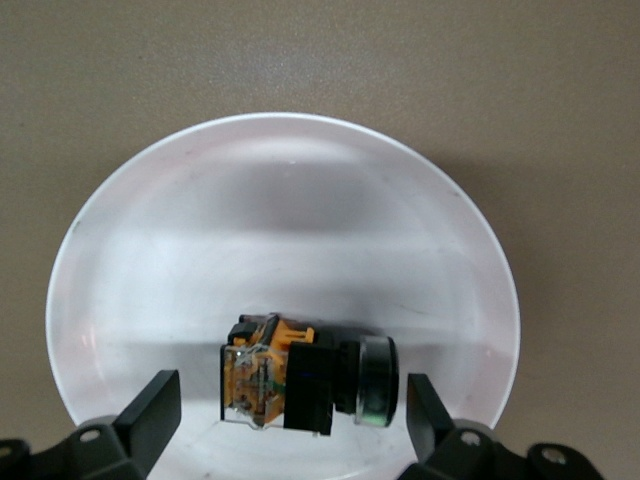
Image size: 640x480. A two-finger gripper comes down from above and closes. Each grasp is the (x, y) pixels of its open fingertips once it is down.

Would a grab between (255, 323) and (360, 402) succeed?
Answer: No

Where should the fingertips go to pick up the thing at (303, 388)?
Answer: [[207, 351], [412, 364]]

